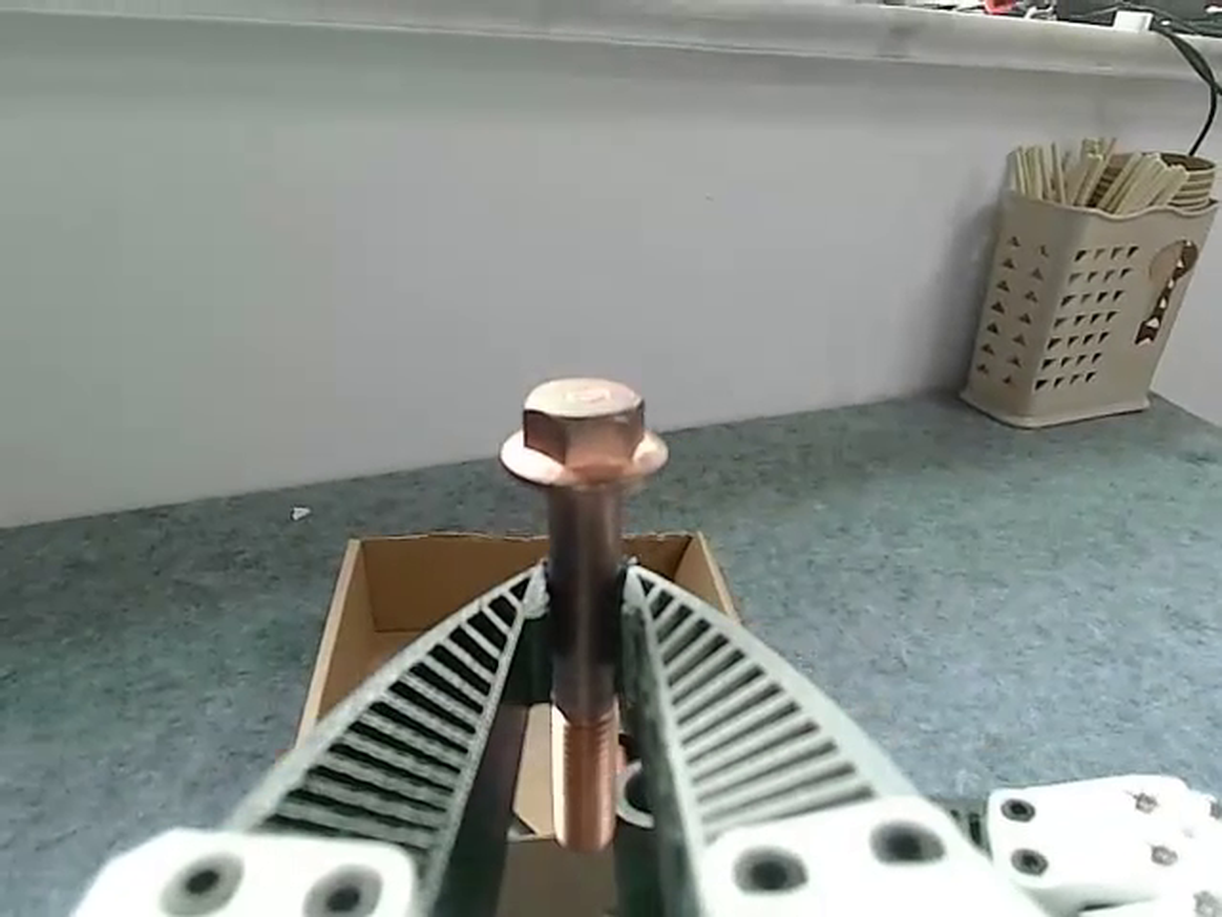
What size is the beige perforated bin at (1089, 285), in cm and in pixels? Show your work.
Physical size ≈ 15.7 cm
Opposite edges: (1064, 421), (1108, 214)
Size in pixels = √((1108 - 1064)² + (421 - 214)²) = 212 px
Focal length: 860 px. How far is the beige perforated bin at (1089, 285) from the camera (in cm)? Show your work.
Distance from the camera = focal length · physical size / size in pixels = 860 · 15.7 / 212 = 63.7 cm
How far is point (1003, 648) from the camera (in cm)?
41.0
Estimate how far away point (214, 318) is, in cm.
44.3
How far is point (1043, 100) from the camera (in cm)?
59.9
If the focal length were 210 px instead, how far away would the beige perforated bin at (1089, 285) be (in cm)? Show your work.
Distance from the camera = focal length · physical size / size in pixels = 210 · 15.7 / 212 = 15.6 cm
